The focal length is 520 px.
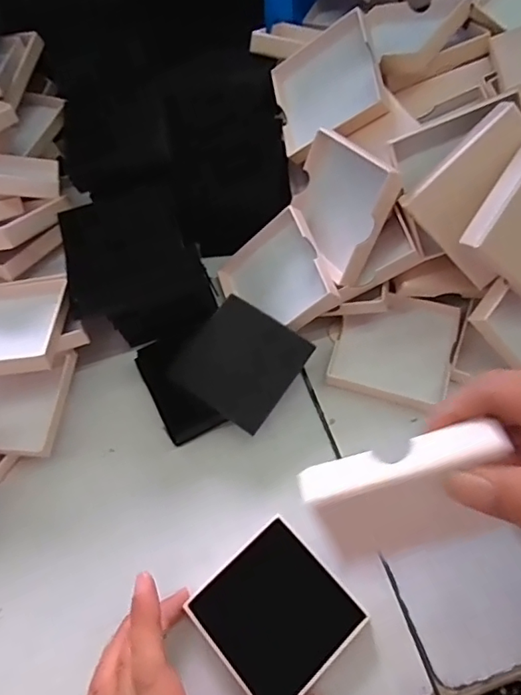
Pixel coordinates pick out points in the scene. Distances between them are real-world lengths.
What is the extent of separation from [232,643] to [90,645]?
0.083 metres

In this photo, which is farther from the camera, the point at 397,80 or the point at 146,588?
the point at 397,80

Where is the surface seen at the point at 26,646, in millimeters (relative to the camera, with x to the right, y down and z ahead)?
(-135, 173, 303)

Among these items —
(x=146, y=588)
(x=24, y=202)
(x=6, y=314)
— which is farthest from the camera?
(x=24, y=202)

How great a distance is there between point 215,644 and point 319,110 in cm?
36.6

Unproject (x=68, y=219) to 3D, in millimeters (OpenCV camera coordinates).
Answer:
(-124, -82, 335)

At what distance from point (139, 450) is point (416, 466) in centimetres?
20.8

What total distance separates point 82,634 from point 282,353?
205 mm

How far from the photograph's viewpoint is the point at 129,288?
0.346 metres

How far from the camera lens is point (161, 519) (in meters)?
0.333

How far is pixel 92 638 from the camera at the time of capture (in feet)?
0.987

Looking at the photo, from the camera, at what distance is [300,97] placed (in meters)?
0.405

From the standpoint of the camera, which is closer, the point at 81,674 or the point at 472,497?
the point at 472,497

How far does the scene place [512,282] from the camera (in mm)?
324

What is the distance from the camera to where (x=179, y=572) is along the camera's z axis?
31.8cm

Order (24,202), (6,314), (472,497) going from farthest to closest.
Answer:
(24,202)
(6,314)
(472,497)

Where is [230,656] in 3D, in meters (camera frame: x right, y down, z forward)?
(-0.017, 0.168, 0.286)

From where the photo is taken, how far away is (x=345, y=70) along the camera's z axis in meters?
0.383

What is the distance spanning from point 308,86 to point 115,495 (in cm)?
32.8

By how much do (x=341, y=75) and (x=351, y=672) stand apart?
391mm

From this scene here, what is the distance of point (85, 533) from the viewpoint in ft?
1.073

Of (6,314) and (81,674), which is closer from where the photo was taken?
(81,674)

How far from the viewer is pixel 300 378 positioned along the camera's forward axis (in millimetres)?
372
